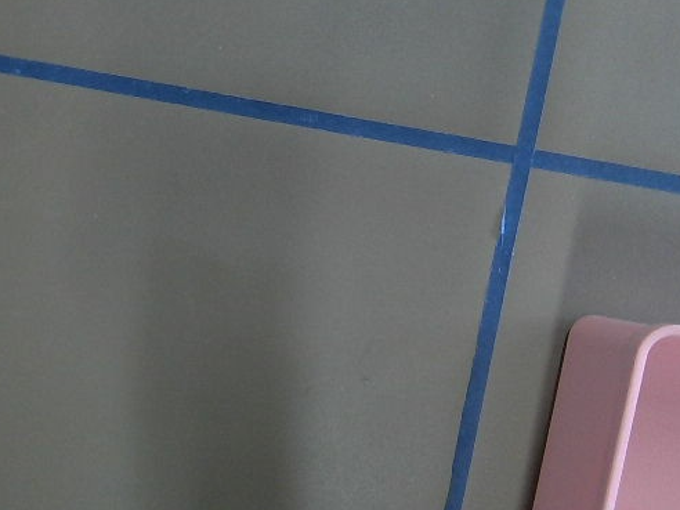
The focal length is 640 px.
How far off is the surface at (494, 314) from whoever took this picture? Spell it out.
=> thirty-six centimetres
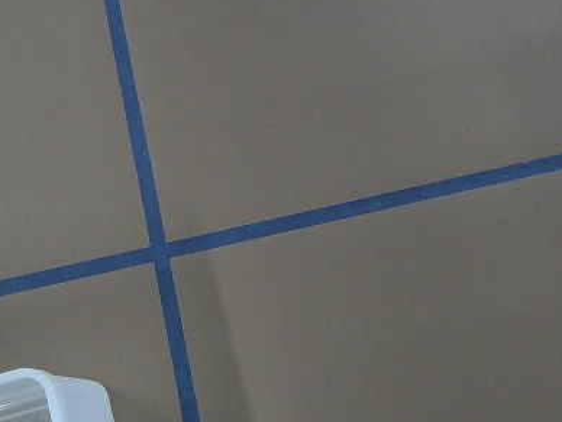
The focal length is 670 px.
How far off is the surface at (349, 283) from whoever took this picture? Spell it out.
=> forty-one centimetres
